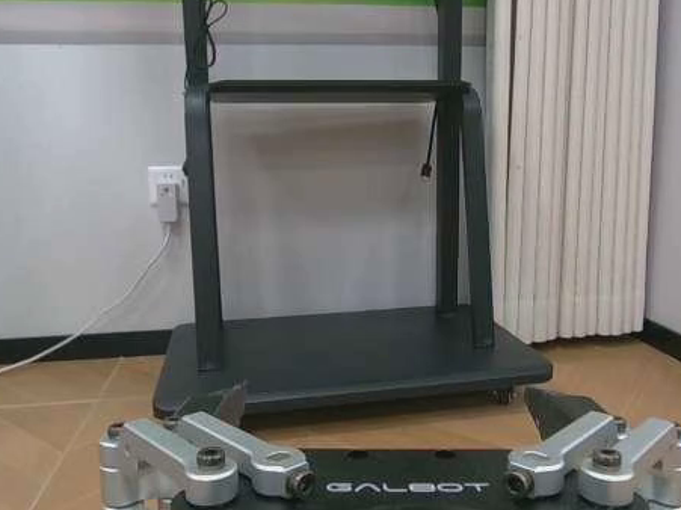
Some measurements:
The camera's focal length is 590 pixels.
Question: Is the spot at (x=265, y=55) nearer than 3 metres to the camera or not? Write 1 for yes and 0 for no.
Answer: 1

Question: Checking: how far is the spot at (x=467, y=430) from the spot at (x=5, y=429)? (Unit: meters) Tell me briefly.
Answer: Estimated: 0.81 metres.

Question: Who's farther from the camera here, the spot at (x=467, y=430) or the spot at (x=437, y=70)? Tell me briefly.
Answer: It's the spot at (x=437, y=70).

Question: Give me the depth of the spot at (x=580, y=279). (Unit: meters) Tell me briefly.
Answer: The camera is 1.34 metres from the spot at (x=580, y=279).

Question: Where along the depth axis is the spot at (x=5, y=429), counting from the camera? (Unit: meters) Tell me briefly.
Answer: Maybe 1.05 metres.

